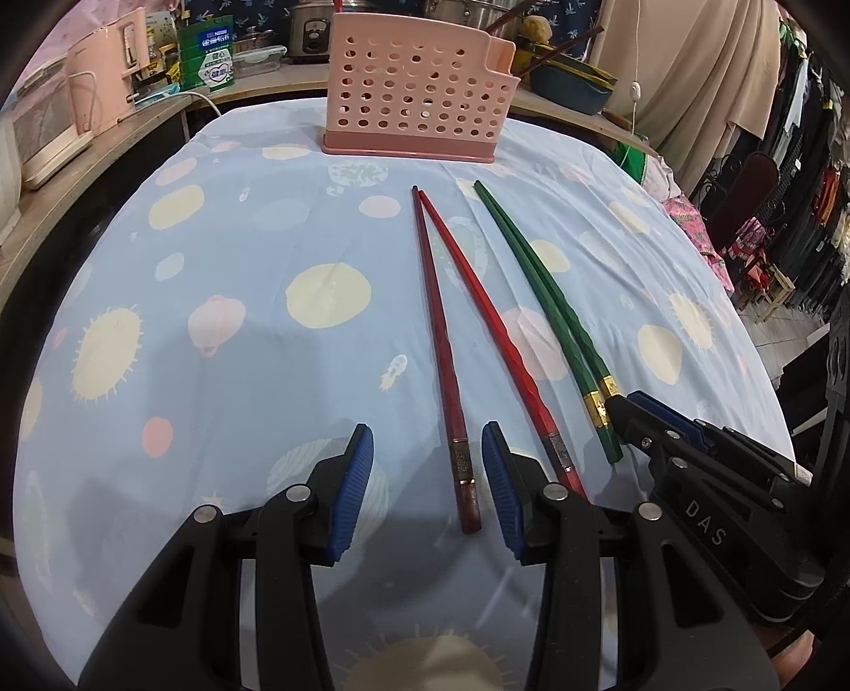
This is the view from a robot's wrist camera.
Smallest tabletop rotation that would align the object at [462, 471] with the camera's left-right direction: 81 degrees
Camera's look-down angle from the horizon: 55 degrees
